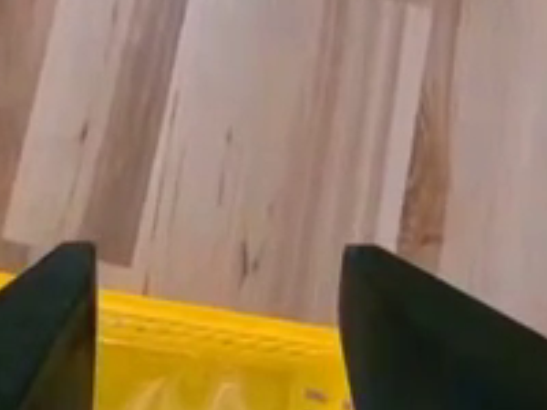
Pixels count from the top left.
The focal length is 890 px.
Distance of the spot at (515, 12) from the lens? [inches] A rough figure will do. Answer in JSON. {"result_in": 13}
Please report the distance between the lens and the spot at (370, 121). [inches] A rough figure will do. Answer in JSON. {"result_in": 13}
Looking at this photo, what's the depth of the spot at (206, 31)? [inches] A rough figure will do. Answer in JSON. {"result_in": 12}
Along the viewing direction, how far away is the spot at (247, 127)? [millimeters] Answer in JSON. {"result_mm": 308}
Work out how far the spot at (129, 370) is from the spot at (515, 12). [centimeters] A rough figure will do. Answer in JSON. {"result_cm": 19}
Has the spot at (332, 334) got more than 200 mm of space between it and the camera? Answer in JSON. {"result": true}
